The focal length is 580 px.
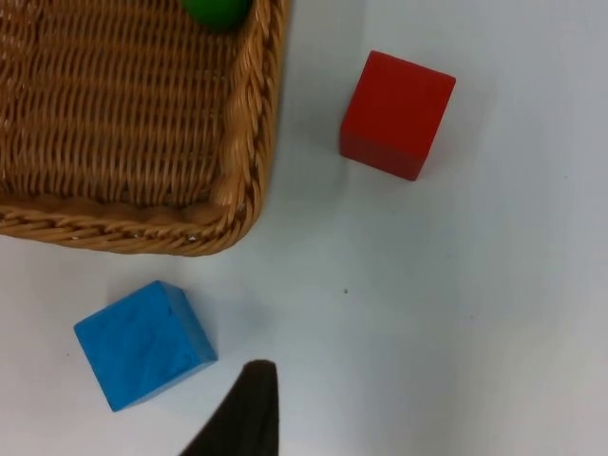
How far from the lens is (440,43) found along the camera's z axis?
365 mm

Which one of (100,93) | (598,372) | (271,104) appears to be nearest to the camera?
(271,104)

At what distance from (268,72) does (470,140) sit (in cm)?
13.3

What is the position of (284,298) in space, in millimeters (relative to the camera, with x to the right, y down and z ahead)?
(-11, 32, 342)

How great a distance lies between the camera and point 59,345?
34.3cm

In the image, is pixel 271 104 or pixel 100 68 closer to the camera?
pixel 271 104

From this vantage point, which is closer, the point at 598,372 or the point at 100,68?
the point at 598,372

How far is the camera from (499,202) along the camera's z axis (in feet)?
1.136

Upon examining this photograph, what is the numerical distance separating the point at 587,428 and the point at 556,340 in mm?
50

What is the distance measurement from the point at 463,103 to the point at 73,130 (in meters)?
0.236

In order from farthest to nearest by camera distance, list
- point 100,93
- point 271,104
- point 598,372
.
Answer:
1. point 100,93
2. point 598,372
3. point 271,104

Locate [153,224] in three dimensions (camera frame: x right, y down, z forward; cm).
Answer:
(-7.5, -1.0, 29.0)

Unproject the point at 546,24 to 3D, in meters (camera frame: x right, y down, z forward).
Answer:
(0.152, -0.138, 0.365)

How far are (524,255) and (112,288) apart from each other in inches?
9.61

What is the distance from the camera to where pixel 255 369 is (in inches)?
4.34

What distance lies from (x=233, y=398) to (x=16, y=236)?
9.29 inches

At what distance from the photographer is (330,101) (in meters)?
0.362

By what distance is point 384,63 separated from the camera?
12.33 inches

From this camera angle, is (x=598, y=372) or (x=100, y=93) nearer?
(x=598, y=372)

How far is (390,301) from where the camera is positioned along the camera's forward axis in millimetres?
339

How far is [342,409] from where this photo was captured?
33.0cm

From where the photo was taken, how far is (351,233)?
13.66 inches

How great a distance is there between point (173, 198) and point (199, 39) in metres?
0.101
